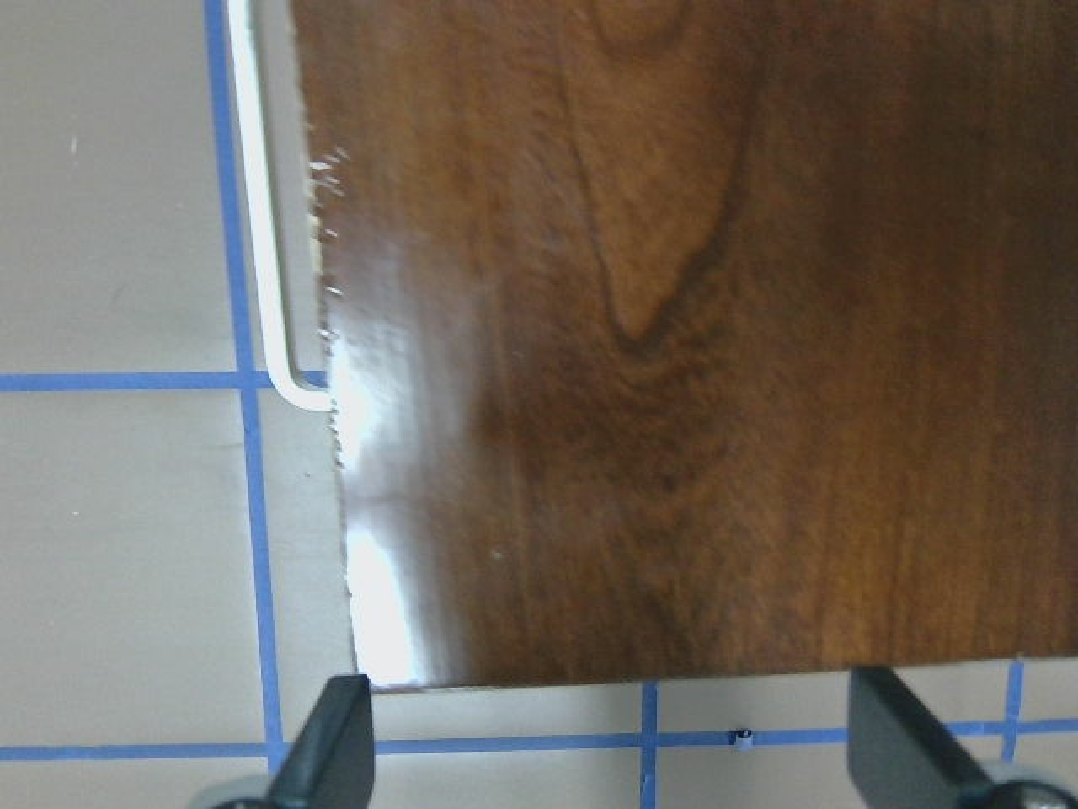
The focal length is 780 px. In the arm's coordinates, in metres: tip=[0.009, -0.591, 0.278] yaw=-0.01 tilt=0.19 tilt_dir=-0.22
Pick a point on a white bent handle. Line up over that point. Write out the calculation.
White bent handle: pixel (282, 349)
Where the gripper would land: (593, 667)
Offset right in the picture ≈ -0.100 m
Offset up in the picture ≈ 0.052 m
Picture right, in the arm's axes = (cos(yaw), sin(yaw)) = (cos(-0.01), sin(-0.01)) = (1.000, -0.010)
Picture up, in the arm's axes = (-sin(yaw), cos(yaw)) = (0.010, 1.000)
Move = offset right × picture right + offset up × picture up = -0.100 × (1.000, -0.010) + 0.052 × (0.010, 1.000) = (-0.099, 0.053) m
New position = tip + move = (0.009, -0.591) + (-0.099, 0.053) = (-0.090, -0.538) m
Distance to move = √((-0.099)² + 0.053²) = 0.112 m
Lined up before moving (within 0.02 m)? 0.112 ≥ 0.02, so no
